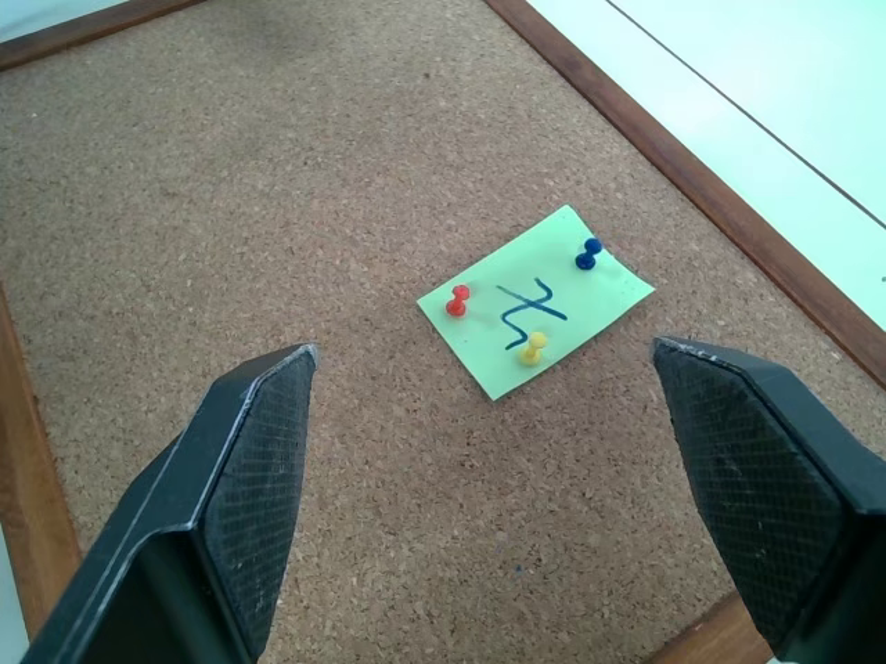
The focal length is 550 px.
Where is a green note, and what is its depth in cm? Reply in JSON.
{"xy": [573, 303], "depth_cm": 20.8}
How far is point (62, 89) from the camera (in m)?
0.26
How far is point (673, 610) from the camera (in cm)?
16.2
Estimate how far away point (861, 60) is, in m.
0.28
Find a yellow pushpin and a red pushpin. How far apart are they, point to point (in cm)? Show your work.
Yellow pushpin: at (530, 356), depth ≈ 19.9 cm
Red pushpin: at (457, 307), depth ≈ 20.4 cm
Difference across the image ≈ 3.2 cm
Depth difference = 20.4 - 19.9 = 0.5 cm
Straight-line distance = √(difference across the image² + depth difference²) = √(3.2² + 0.5²) = 3.2 cm
